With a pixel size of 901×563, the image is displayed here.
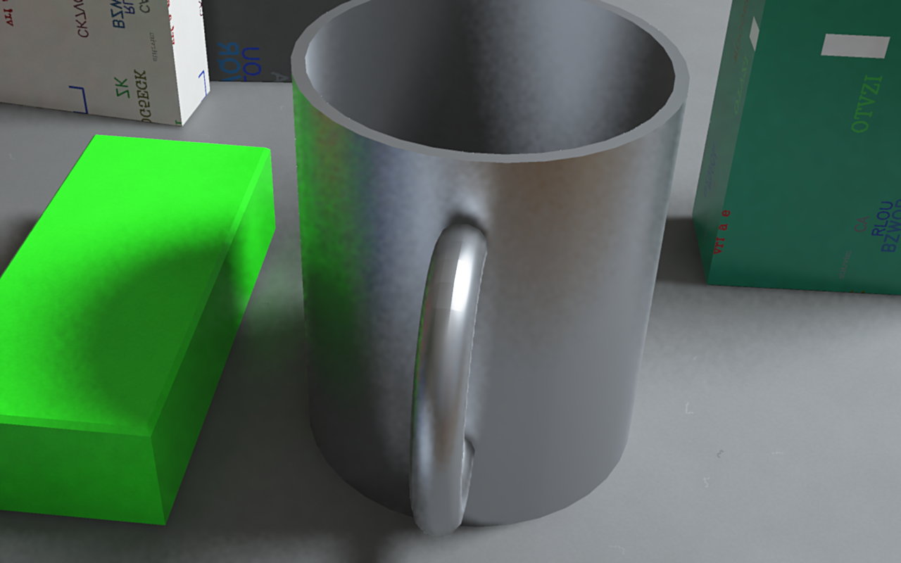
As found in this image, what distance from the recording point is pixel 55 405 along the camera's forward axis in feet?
0.857

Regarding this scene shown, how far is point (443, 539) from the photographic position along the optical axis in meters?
0.275

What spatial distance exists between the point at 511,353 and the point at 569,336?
0.042 feet

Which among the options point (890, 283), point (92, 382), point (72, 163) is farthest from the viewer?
point (72, 163)

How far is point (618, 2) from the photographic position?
521mm

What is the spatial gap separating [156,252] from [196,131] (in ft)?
0.399

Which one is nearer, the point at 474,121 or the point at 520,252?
the point at 520,252

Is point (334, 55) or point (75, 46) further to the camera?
point (75, 46)

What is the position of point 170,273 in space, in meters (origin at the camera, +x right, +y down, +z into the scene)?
(-0.071, -0.002, 0.301)

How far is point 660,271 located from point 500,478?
117 mm

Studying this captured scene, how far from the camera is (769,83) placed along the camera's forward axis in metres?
0.315

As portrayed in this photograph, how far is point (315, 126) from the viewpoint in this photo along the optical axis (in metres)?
0.235

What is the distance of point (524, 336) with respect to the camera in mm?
244

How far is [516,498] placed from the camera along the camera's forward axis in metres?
0.274

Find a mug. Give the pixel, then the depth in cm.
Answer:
(474,212), 22.5 cm

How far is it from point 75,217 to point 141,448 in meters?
0.088

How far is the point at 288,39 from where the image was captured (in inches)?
17.31

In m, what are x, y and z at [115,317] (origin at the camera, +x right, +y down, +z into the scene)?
(-0.081, 0.009, 0.286)
